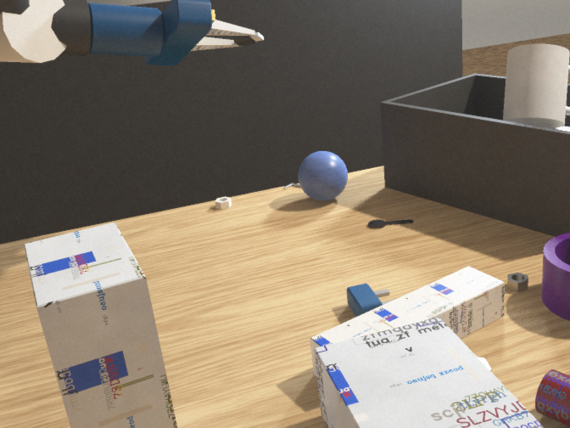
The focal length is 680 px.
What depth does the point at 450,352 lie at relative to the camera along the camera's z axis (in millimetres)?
465

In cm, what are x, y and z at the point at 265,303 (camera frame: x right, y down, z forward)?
(-1.9, 8.9, 68.0)

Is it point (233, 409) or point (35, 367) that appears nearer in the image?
point (233, 409)

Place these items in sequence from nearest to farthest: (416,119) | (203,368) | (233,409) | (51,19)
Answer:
1. (233,409)
2. (203,368)
3. (51,19)
4. (416,119)

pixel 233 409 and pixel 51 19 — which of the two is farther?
pixel 51 19

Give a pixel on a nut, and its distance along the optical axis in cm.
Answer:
(517, 282), 64.1 cm

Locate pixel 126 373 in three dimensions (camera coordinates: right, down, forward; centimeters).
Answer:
(-9.5, 9.6, 41.7)

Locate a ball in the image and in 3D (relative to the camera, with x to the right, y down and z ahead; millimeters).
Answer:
(322,176), at (49, -49, 880)

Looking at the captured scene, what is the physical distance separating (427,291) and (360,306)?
0.064 m

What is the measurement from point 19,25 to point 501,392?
0.542 m

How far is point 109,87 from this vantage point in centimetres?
112.9

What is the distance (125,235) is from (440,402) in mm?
562

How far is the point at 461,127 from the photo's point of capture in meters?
0.801

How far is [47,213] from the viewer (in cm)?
116.8

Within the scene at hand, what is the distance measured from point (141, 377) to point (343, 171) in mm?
524

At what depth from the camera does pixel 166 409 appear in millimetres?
436

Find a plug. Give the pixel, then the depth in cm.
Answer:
[365,298], 62.6 cm

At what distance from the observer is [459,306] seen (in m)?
0.570

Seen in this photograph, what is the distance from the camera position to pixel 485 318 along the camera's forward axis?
1.948 feet

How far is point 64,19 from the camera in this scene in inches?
27.34
